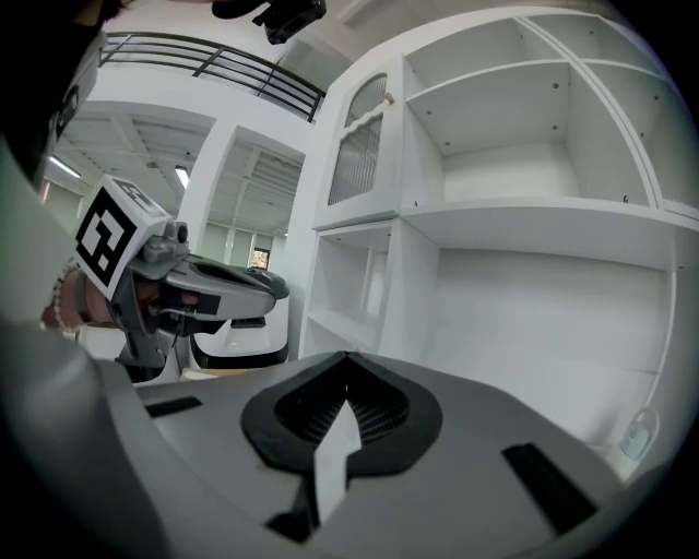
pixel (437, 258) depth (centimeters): 41.5
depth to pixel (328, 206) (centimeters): 44.4
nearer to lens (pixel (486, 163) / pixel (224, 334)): pixel (486, 163)
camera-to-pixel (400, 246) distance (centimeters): 29.1
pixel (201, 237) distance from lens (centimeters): 113.2
